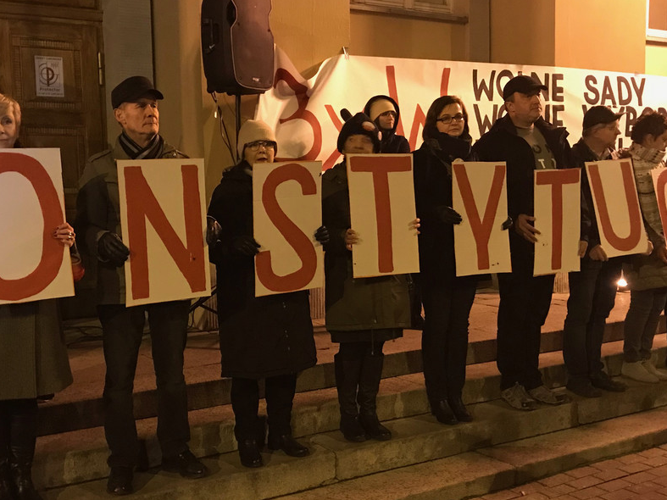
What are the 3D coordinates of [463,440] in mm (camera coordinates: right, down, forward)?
(752, 1106, 4649)

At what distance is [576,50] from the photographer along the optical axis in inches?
358

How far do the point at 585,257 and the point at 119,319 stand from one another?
10.1 ft

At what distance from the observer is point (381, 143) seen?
5.00m

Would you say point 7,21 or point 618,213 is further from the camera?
point 7,21

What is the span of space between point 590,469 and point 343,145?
238 cm

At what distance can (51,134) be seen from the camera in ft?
21.3

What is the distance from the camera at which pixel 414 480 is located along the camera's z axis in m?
4.22

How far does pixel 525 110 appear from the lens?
4826mm

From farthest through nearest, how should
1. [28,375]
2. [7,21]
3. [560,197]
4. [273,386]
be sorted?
[7,21] > [560,197] > [273,386] > [28,375]

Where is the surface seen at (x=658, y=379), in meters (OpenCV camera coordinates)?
(2.33, 0.93, 5.81)

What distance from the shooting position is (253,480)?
3886 mm

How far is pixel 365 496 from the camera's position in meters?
3.99

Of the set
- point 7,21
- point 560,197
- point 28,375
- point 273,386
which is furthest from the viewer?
point 7,21

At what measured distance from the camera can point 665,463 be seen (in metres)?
4.82

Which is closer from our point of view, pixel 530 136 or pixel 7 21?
pixel 530 136

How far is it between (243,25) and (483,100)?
3.02 metres

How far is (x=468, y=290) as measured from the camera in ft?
15.2

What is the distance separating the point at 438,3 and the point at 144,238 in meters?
6.55

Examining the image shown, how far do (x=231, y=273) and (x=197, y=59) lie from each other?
3024mm

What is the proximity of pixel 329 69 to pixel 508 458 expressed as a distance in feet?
12.1

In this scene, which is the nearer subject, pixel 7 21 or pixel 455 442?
pixel 455 442

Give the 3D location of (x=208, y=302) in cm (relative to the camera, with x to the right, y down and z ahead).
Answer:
(-101, 43, 636)
